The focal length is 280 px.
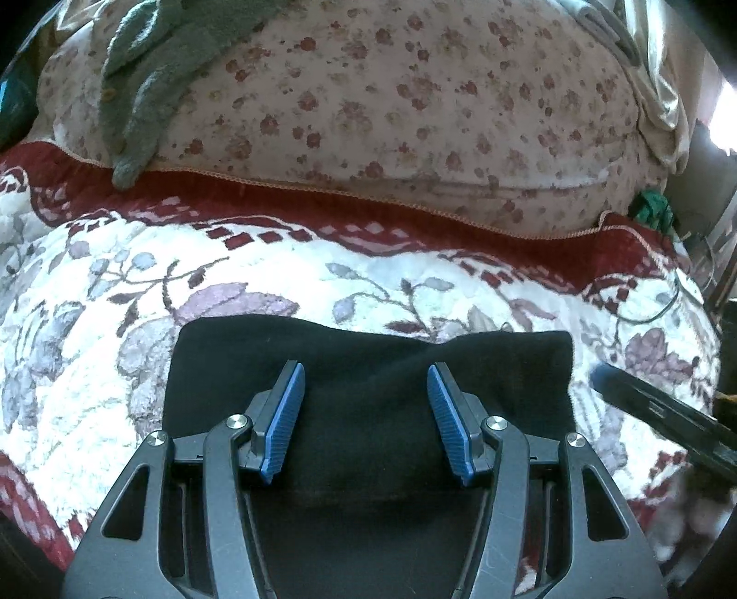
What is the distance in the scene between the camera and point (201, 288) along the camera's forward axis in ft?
0.674

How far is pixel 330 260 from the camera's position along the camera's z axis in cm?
26.7

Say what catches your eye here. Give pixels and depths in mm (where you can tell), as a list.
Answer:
- red border strip [323, 208]: 342 mm
- black pants [369, 364]: 133 mm
- grey-green garment [143, 79]
- floral bedspread [92, 295]

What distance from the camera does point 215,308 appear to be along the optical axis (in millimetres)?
196

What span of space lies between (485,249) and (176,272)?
1.214 feet

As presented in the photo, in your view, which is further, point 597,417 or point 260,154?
point 260,154

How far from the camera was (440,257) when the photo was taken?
309 mm

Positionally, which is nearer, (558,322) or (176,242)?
(176,242)

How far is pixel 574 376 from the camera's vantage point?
0.753ft

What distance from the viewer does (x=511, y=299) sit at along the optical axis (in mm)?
288

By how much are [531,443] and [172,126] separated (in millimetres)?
506

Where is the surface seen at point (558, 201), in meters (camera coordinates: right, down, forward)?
(0.342, -0.177, 0.395)

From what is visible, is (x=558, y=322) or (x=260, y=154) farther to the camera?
(x=260, y=154)

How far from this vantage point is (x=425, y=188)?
376mm

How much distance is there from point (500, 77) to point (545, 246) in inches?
12.17

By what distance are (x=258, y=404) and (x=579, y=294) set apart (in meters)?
0.478

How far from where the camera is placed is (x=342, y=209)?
35.0 cm

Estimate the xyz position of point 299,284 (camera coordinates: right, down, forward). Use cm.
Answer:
(-5.5, -1.4, 23.4)
